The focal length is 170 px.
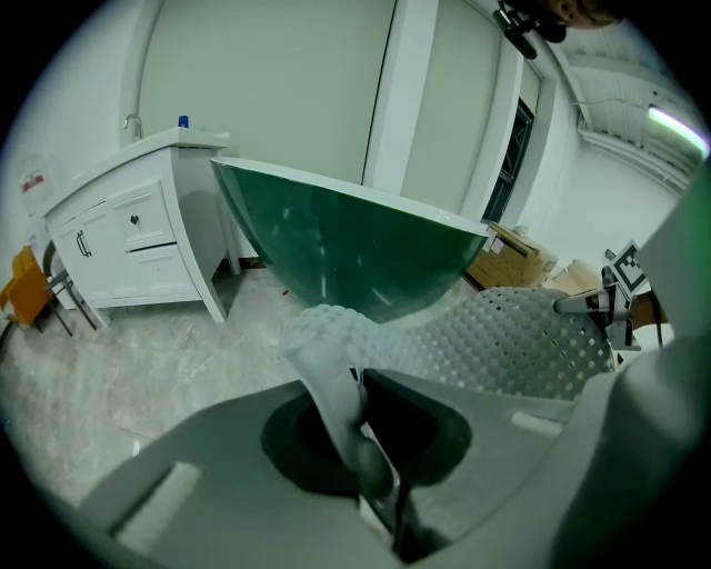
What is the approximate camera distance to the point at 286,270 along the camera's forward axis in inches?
18.04

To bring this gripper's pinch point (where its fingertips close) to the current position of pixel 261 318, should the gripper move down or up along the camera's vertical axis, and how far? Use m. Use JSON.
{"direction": "down", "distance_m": 0.101}

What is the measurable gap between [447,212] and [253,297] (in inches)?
51.12

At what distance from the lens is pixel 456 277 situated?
0.770m

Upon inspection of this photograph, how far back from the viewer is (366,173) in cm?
98.5

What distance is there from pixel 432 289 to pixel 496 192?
1854 millimetres

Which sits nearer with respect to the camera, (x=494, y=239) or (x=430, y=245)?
(x=430, y=245)

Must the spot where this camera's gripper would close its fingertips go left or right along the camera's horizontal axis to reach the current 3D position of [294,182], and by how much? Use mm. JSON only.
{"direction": "left", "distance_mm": 115}

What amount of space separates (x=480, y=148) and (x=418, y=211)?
944 millimetres

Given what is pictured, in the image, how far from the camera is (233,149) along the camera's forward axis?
2.185 ft

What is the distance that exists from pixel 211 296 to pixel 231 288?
0.944 feet

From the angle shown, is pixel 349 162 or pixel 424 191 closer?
pixel 349 162

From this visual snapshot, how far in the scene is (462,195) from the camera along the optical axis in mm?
1263

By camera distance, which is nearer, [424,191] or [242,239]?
[242,239]

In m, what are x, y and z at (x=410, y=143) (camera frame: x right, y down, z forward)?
(0.315, -0.849, 0.802)

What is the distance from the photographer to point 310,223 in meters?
0.317

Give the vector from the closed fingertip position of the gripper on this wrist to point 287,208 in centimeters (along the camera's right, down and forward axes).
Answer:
(-14.3, -20.3, 18.2)

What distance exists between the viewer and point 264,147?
726 millimetres

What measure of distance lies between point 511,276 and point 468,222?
20.02 inches

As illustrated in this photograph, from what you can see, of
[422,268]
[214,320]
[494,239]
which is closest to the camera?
[422,268]

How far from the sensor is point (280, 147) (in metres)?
0.756

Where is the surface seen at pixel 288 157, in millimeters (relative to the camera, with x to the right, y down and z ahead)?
(-408, -759, 806)

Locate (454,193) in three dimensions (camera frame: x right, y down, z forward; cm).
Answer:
(84.6, -80.3, 123.7)

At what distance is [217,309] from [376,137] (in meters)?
1.250

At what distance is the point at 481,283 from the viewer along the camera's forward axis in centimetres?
118.3

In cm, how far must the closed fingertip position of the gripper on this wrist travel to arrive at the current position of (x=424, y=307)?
89.6

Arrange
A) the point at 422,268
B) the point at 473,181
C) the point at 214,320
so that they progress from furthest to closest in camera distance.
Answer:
the point at 473,181
the point at 214,320
the point at 422,268
